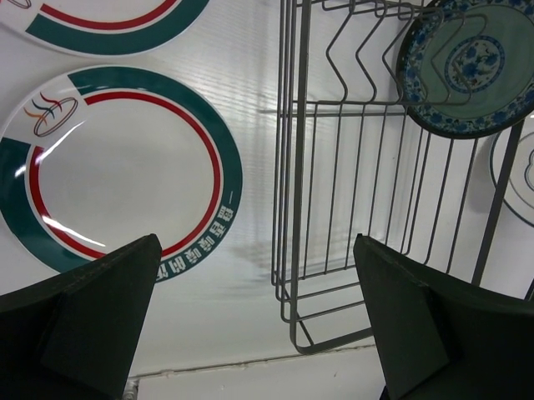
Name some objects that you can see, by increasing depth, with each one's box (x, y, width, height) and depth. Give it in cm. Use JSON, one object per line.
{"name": "white plate with green rim", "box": [0, 0, 209, 57], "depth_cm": 25.0}
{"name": "white plate with green rim", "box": [0, 66, 243, 215], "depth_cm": 28.3}
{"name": "blue floral plate", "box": [396, 0, 138, 138], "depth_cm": 33.1}
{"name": "metal wire dish rack", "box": [271, 0, 252, 354], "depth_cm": 38.8}

